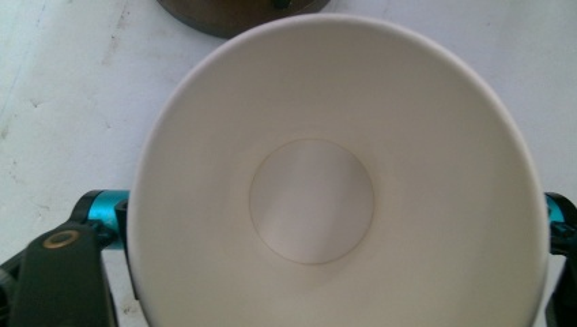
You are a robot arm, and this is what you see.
(1) Work out how far the cup at pixel (334, 198) is from the surface at (334, 169). (Unit: centimetres)
Solution: Approx. 1.0 centimetres
(2) Is the cup at pixel (334, 198) out past 20 centimetres from the camera?
Solution: Nope
(3) Roughly how much farther back than the surface at (334, 169) is the surface at (33, 162)? (Unit: centimetres)
Solution: Approx. 3.2 centimetres
(4) Distance of the surface at (191, 27) from the lens? (Unit: centimetres)
Solution: Approx. 13.7 centimetres
(5) Could you estimate how far the surface at (545, 142) is from the camera? (Unit: centimetres)
Solution: Approx. 12.8 centimetres
(6) Between the surface at (191, 27) and the surface at (177, 41), what's the distance? (Unit: centimetres)
Solution: Approx. 0.9 centimetres
